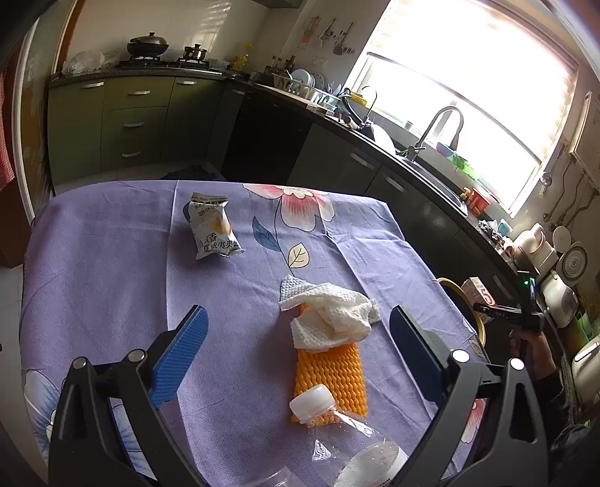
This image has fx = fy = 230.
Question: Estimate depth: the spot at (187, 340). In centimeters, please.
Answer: 8.8 cm.

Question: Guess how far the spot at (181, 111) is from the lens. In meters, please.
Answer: 1.231 m.

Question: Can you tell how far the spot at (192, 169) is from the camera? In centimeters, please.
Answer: 161.1 cm.

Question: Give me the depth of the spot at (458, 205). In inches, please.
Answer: 35.5 in.

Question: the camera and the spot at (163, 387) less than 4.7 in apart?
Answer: Yes.

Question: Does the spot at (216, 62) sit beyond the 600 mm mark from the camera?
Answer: Yes.

